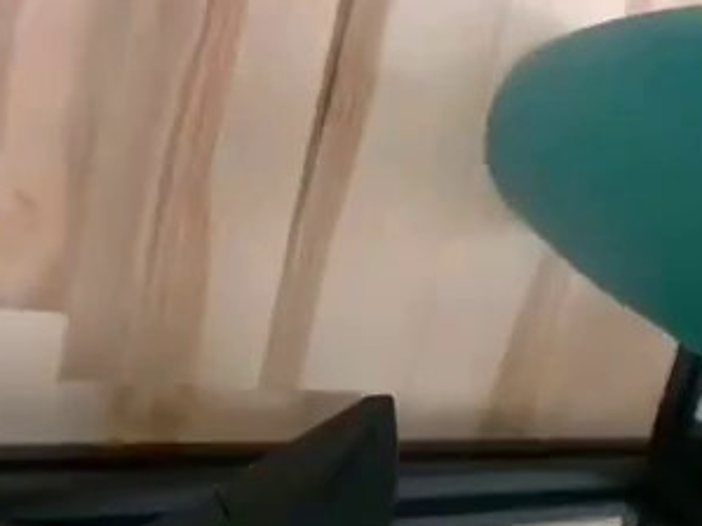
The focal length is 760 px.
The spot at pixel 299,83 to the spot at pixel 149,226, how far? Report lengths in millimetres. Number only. 47
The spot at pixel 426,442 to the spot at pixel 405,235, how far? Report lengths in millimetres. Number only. 67
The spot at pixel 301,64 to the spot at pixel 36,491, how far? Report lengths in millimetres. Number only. 112
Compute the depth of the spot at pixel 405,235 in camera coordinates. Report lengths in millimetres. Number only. 210
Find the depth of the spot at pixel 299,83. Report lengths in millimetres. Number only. 187
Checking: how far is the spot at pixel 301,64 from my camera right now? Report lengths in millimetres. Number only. 186
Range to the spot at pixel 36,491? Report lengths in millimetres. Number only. 183
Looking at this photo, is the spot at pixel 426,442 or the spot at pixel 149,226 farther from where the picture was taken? spot at pixel 426,442
